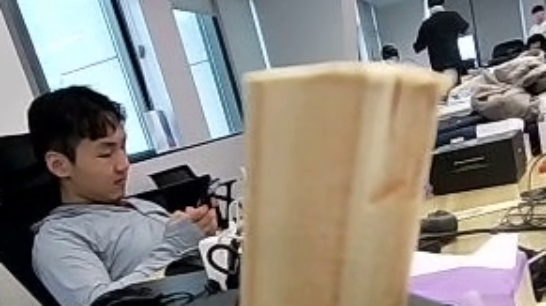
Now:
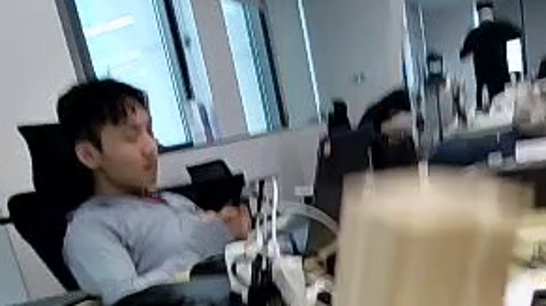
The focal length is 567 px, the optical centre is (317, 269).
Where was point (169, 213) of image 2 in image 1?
[139, 216]
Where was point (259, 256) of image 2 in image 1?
[235, 241]
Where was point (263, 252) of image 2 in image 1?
[238, 237]
